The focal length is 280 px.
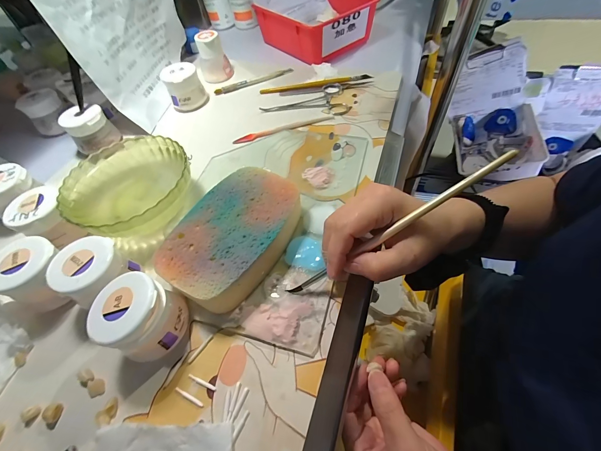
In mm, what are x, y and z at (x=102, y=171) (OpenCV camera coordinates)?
(-221, -61, 313)

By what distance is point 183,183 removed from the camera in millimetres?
273

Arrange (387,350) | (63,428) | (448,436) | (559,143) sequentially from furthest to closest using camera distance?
(559,143)
(387,350)
(448,436)
(63,428)

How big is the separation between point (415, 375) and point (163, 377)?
1.024ft

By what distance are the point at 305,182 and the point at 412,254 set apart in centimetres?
15.2

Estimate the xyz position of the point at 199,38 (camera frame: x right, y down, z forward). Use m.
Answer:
(-0.155, -0.287, 0.431)

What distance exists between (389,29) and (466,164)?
343mm

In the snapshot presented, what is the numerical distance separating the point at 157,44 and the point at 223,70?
0.341 ft

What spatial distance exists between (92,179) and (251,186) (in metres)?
0.18

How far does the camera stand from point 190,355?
22.1cm

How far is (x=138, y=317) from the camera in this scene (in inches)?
7.21

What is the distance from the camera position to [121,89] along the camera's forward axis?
0.37 metres

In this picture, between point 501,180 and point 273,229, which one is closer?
point 273,229

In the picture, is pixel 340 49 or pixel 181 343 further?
pixel 340 49

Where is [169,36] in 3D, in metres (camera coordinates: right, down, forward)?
(-0.211, -0.306, 0.453)

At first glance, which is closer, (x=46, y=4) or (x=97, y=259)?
(x=97, y=259)

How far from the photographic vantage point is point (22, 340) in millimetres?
230

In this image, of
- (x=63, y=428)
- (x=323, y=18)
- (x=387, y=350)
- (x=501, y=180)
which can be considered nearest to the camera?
(x=63, y=428)

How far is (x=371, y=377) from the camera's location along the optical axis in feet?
0.73

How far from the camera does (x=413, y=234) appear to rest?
206 mm

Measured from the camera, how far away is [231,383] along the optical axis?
20.6 cm

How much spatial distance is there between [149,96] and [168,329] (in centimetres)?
36.8

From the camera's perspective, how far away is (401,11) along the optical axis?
1.874 feet
